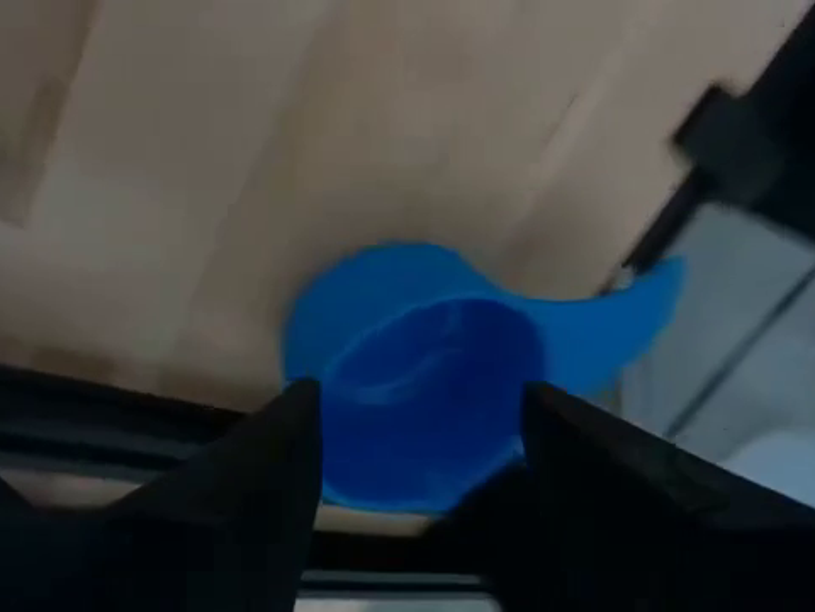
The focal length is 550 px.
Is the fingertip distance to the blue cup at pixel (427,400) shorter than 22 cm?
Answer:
Yes
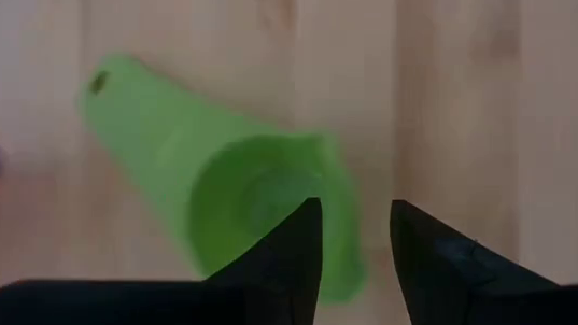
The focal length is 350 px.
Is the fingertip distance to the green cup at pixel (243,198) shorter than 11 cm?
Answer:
Yes
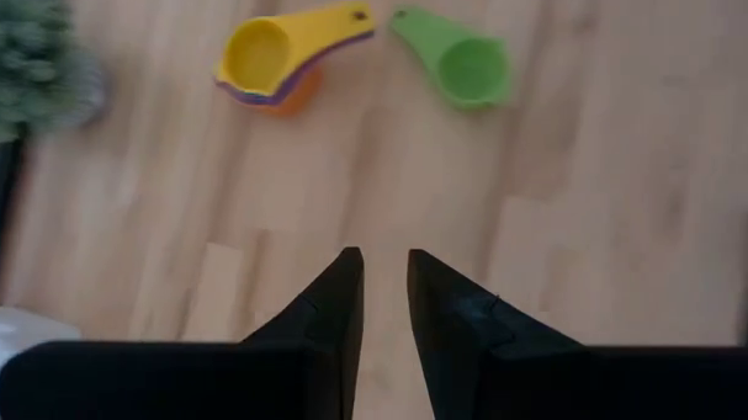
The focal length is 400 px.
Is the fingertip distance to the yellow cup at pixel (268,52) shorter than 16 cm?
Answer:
No
